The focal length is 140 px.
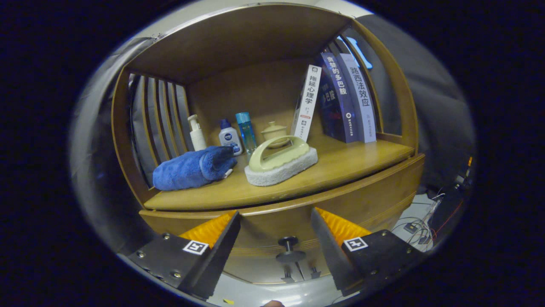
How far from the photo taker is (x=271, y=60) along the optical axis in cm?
39.3

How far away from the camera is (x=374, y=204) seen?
0.485 feet

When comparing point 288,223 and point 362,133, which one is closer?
point 288,223

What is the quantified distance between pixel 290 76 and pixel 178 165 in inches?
18.77

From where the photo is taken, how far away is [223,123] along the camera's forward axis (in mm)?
397

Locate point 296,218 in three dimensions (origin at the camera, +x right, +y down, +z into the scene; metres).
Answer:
(0.022, 0.075, 0.142)

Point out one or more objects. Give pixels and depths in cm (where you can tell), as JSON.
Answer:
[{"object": "clear blue bottle", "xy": [246, 130]}, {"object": "pale green scrubbing brush", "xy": [280, 160], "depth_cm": 20.0}, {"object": "rolled fuzzy blue towel", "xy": [191, 168], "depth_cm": 20.2}, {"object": "drawer", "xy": [272, 238], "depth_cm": 14.8}, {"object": "little dark knob", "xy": [290, 248]}, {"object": "small lidded ceramic jar", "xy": [273, 131], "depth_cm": 37.3}]

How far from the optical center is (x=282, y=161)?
0.646 feet

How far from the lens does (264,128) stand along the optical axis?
472 mm

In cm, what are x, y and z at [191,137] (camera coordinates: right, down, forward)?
(-26.5, -7.9, 37.7)

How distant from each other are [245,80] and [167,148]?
1.203ft

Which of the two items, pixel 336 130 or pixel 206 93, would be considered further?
pixel 206 93

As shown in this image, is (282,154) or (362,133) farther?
(362,133)

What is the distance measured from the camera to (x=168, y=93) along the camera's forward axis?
29.1cm

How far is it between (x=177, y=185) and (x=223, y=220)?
162 millimetres

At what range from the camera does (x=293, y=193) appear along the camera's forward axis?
15.9cm

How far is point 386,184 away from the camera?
5.59 inches

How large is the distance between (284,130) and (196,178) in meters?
0.269
